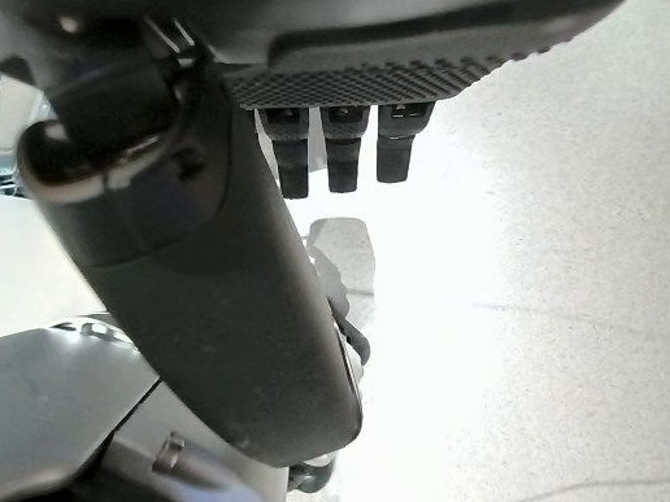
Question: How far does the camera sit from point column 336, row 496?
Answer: 639 millimetres

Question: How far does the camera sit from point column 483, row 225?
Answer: 652 millimetres

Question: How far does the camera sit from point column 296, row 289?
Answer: 74 millimetres

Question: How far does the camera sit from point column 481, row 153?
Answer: 660 millimetres

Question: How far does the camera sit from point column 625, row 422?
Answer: 622 millimetres

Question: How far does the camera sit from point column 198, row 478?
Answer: 96 millimetres

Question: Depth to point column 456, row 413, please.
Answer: 635 millimetres

